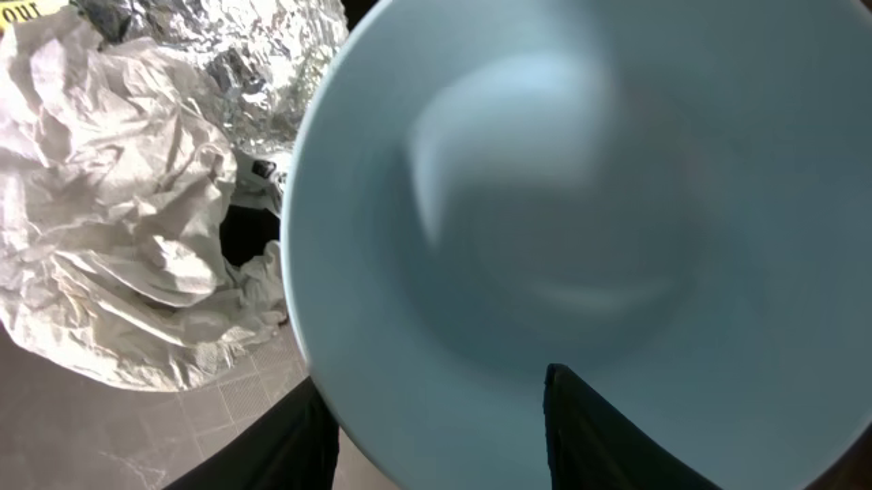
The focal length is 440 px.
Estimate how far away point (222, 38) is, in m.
0.102
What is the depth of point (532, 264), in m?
0.118
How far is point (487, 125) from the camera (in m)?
0.112
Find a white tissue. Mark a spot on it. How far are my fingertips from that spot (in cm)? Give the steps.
Where the fingertips would meet: pixel (431, 405), depth ≈ 9.5 cm
White tissue: pixel (128, 304), depth ≈ 8.1 cm
Ahead = object depth - fingertip depth = 8.1 - 9.5 = -1.4 cm
Right of the fingertips ≈ -5.6 cm
Down from the fingertips ≈ -2.4 cm
Straight-line distance = sqrt(ahead^2 + right^2 + down^2) = sqrt((-1.4)^2 + (-5.6)^2 + (-2.4)^2) = 6.3 cm
